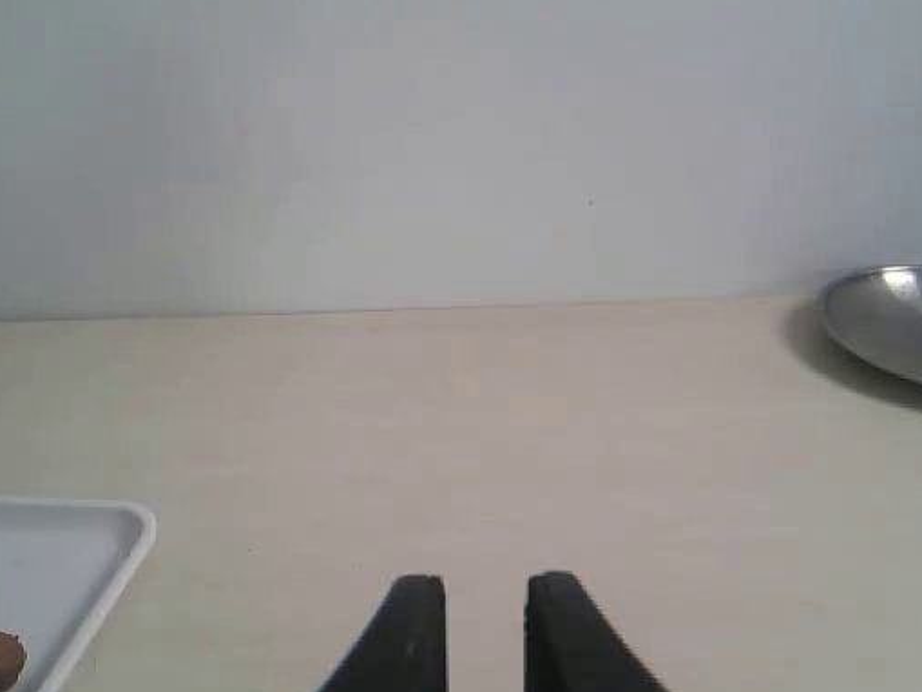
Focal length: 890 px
the tray seen at (38, 571) horizontal side vs hand = left
the tray seen at (38, 571) approach depth from fingertips (inches) = 10.7
